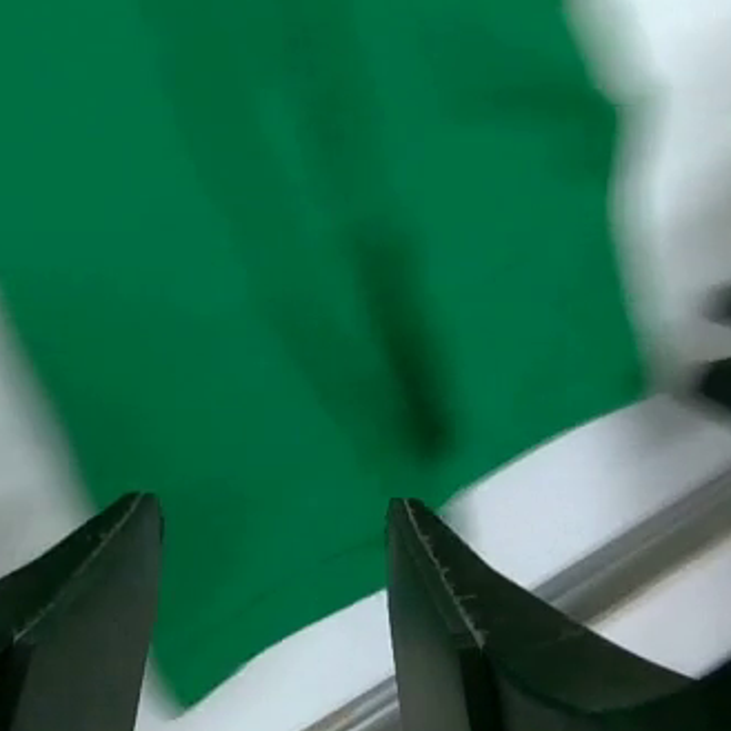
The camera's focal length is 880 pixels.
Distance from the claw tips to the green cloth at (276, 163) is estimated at 0.11 metres.
